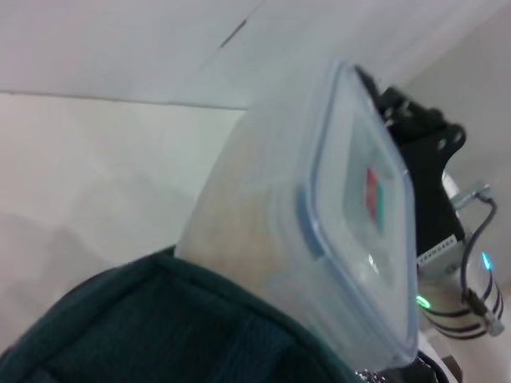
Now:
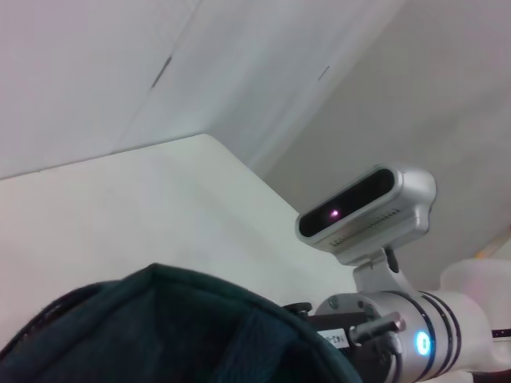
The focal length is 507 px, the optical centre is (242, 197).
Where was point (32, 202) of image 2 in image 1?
[94, 125]
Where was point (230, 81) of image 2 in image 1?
[289, 63]
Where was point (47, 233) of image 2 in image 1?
[102, 154]
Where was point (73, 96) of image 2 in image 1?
[154, 33]
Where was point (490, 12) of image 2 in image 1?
out of view
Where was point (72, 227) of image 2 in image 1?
[124, 156]
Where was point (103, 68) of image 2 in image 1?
[187, 12]
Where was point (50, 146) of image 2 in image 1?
[120, 77]
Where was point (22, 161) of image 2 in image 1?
[93, 85]
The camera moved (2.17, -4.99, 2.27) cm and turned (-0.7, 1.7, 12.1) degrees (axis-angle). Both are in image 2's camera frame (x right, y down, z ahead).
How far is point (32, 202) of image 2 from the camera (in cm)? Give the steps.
In image 1: (94, 125)
Lens distortion: small
With the camera's turn undone = (94, 125) rotated by (0.7, -1.7, -12.1) degrees = (65, 153)
Disparity in y = 153 − 202 = -49 px
Pixels from centre = 153 − 197 = -44 px
Depth = (focal length × move down − pixels from centre × move ahead) / disparity = (507 × (-4.99) − (-44) × 2.27) / (-49) = (-2529.93 − (-99.88)) / (-49) = -2430.05 / (-49) = 49.6 cm
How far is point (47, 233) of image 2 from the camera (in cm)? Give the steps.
In image 1: (102, 154)
Lens distortion: small
With the camera's turn undone = (102, 154) rotated by (0.7, -1.7, -12.1) degrees = (79, 180)
Disparity in y = 180 − 233 = -53 px
Pixels from centre = 180 − 197 = -17 px
Depth = (focal length × move down − pixels from centre × move ahead) / disparity = (507 × (-4.99) − (-17) × 2.27) / (-53) = (-2529.93 − (-38.59)) / (-53) = -2491.34 / (-53) = 47.0 cm
